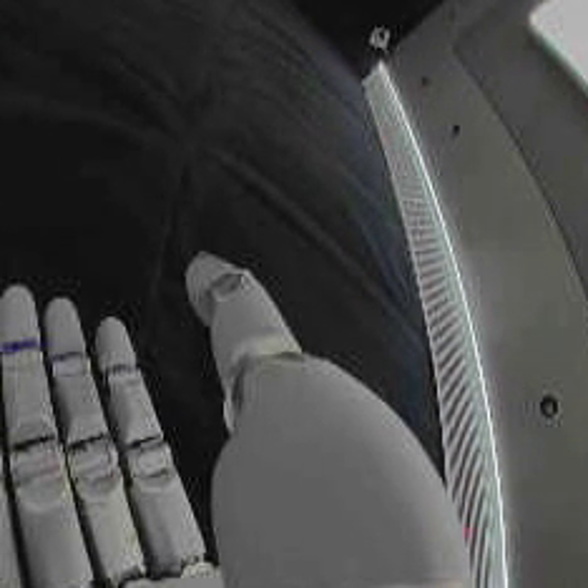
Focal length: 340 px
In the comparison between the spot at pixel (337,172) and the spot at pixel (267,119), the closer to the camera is the spot at pixel (267,119).
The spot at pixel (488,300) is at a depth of 1.51 meters.
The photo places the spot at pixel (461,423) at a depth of 1.37 meters.
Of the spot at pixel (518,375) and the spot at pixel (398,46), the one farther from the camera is the spot at pixel (398,46).
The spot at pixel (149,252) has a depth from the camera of 0.68 meters.
